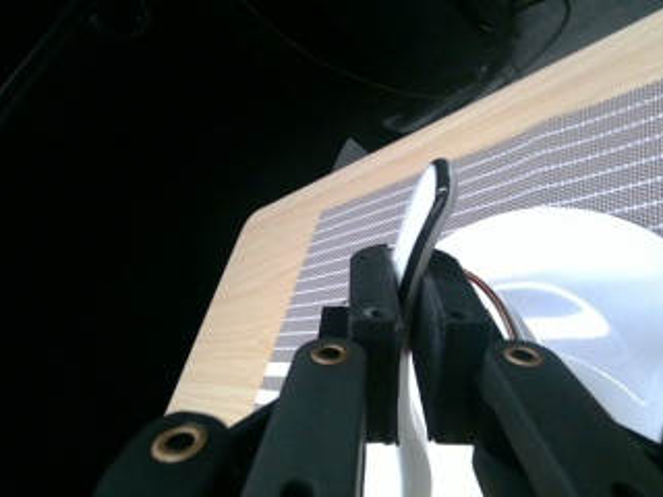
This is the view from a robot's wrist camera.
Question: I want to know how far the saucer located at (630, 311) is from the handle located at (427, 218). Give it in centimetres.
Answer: About 14cm

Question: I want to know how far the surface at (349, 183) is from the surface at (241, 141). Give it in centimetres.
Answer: About 88cm

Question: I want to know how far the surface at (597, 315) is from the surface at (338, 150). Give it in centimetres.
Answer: About 133cm

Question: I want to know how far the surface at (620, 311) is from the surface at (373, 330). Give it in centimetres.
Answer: About 15cm

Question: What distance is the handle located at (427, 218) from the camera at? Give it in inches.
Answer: About 3in

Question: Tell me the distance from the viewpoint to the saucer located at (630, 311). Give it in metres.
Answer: About 0.17m

